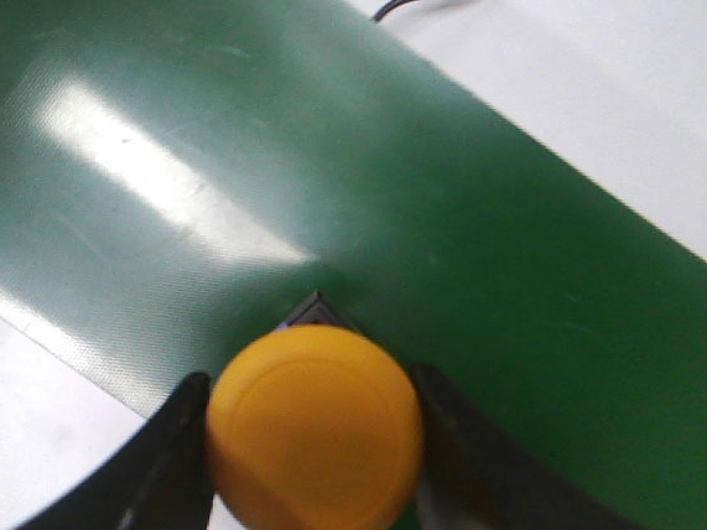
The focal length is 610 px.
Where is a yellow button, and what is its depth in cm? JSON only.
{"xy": [315, 431], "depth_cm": 9.4}
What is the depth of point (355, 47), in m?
0.20
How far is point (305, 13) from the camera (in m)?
0.20
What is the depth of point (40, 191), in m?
0.20
